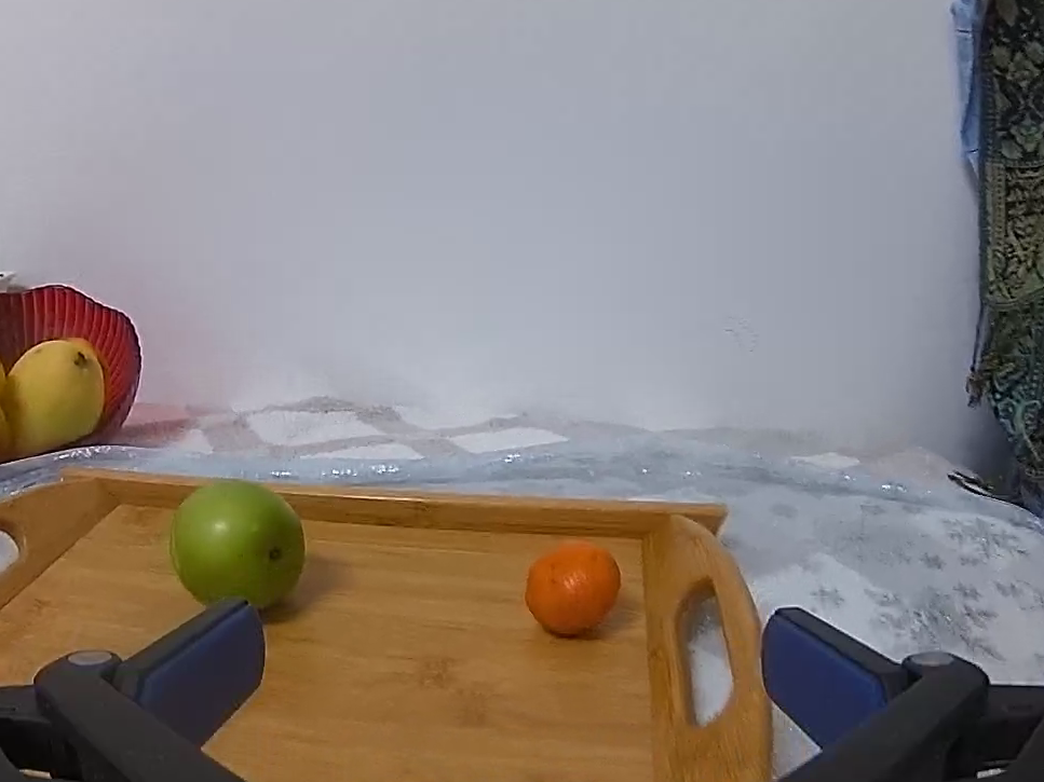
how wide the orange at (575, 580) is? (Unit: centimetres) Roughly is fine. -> 4
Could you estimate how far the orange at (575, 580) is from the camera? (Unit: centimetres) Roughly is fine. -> 31
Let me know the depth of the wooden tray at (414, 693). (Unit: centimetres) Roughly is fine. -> 29
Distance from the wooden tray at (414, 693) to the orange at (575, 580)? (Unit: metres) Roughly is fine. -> 0.08
